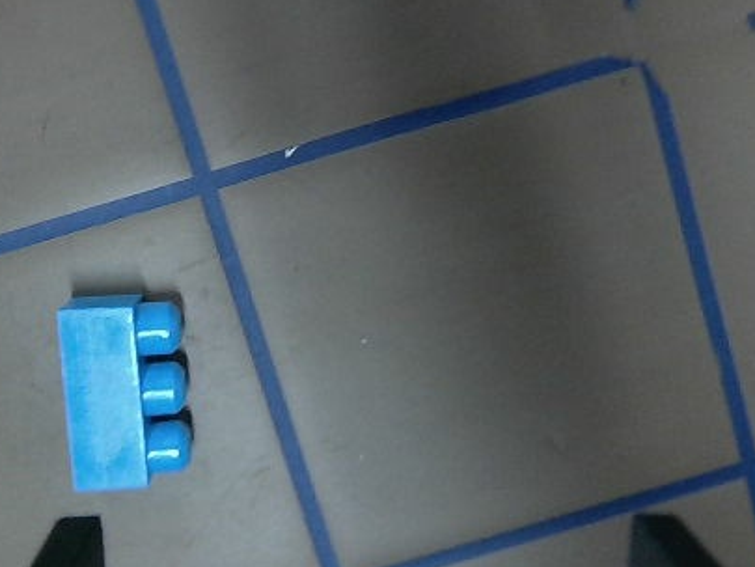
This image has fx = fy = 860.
If a pan meant to centre the blue block near (120,394) went the wrong way, which edge of the view would the blue block near (120,394) drift toward, left or right?
1. right 2. left
Answer: 2. left
To move the blue block near (120,394) farther from the middle of the picture, which way would it have to go, right or left?
1. right 2. left
Answer: 2. left
